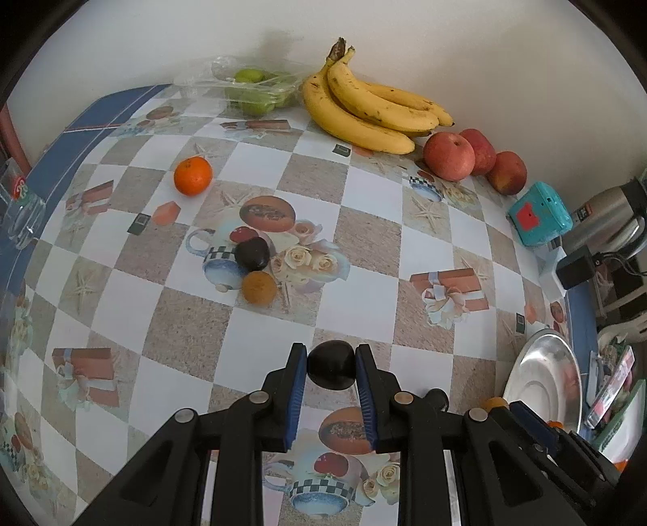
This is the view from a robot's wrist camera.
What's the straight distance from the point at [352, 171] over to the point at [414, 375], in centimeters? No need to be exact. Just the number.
22
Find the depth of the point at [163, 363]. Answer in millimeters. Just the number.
154
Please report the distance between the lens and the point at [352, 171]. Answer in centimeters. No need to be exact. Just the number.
26
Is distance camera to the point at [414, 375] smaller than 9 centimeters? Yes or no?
no
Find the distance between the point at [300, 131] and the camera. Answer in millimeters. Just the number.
276
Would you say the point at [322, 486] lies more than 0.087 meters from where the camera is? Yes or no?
yes
